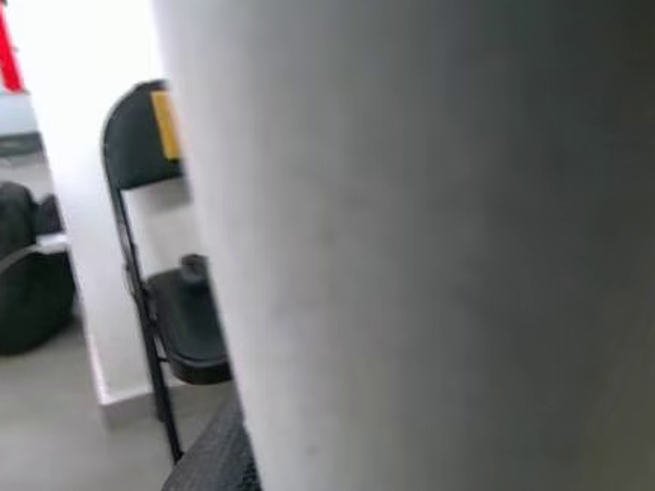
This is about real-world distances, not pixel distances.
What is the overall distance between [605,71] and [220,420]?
0.061 meters

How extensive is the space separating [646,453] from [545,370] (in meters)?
0.013

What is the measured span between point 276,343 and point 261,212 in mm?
12

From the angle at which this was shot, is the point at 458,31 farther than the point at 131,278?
No

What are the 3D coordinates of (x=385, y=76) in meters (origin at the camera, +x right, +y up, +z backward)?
(0.004, 0.012, -0.043)

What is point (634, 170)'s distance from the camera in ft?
0.137

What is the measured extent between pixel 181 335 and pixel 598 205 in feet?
2.938

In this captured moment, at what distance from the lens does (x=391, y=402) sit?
53 millimetres

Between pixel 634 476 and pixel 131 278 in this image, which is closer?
pixel 634 476

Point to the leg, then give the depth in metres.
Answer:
[479,237], 0.046 metres

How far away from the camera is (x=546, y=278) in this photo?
1.82 inches

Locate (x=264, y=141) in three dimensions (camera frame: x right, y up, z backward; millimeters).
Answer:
(-5, 8, -49)

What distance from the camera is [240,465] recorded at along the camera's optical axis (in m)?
0.069

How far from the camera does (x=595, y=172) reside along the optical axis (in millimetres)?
42

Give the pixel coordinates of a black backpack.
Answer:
(17, 282)

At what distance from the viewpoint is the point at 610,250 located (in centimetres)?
4.4

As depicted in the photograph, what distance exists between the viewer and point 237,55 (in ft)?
0.156

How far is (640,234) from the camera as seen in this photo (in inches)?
1.70
